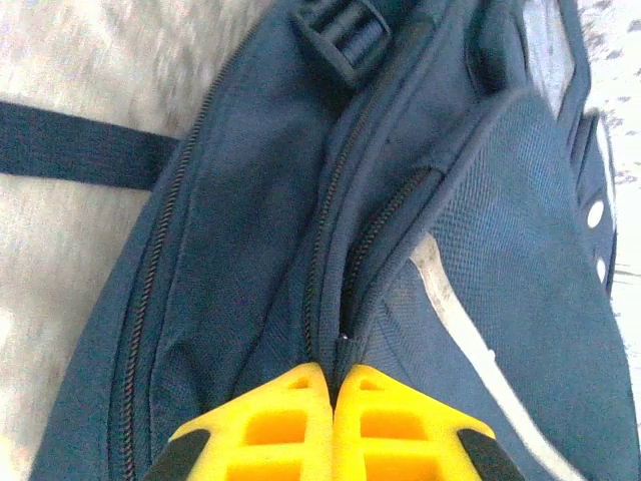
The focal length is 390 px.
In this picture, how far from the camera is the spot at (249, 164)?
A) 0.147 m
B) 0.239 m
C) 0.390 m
A

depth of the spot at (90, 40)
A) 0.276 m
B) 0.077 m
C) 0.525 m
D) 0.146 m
D

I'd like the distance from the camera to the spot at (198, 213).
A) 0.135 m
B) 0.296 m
A

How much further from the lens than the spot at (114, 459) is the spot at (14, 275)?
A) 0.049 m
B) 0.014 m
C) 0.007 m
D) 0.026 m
D

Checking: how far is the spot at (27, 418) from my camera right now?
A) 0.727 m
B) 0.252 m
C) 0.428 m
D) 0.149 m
D

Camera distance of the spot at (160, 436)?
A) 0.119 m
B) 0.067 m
A

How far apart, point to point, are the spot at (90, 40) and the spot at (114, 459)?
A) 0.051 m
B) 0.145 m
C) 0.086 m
B

